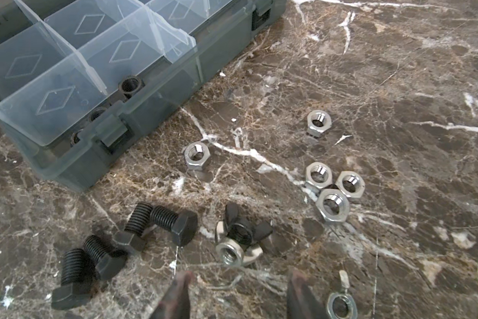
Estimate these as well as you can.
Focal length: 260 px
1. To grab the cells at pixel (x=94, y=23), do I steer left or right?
left
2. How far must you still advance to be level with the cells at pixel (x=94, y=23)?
230 mm
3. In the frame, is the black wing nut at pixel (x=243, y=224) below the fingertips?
no
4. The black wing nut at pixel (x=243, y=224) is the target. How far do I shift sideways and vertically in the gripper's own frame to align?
4 mm right / 42 mm down
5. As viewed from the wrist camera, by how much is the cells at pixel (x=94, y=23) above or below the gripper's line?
73 mm up
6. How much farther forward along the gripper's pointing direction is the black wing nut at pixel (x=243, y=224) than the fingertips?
78 mm
